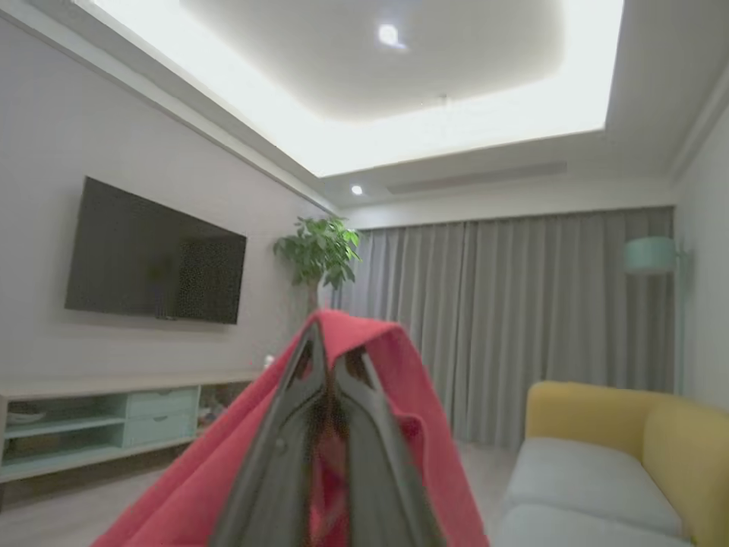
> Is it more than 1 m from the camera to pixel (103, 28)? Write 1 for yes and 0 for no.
1
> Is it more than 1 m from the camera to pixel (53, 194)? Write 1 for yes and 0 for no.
1
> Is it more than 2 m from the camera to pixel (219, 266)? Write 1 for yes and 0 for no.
1
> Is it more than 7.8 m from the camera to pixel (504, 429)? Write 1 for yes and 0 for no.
0
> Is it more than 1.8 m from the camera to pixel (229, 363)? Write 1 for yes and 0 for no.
1
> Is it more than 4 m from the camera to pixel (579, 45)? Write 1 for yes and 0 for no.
0
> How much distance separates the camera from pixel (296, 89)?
2.52 m
